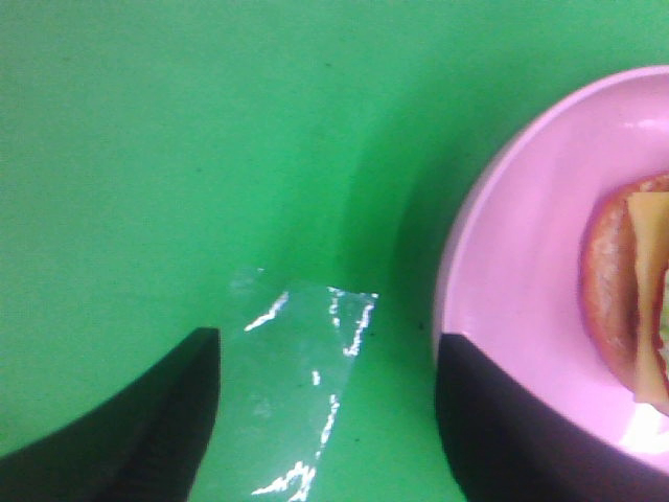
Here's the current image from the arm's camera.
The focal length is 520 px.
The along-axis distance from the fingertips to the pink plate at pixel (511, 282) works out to 9 centimetres.
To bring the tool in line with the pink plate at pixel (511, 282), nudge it right.
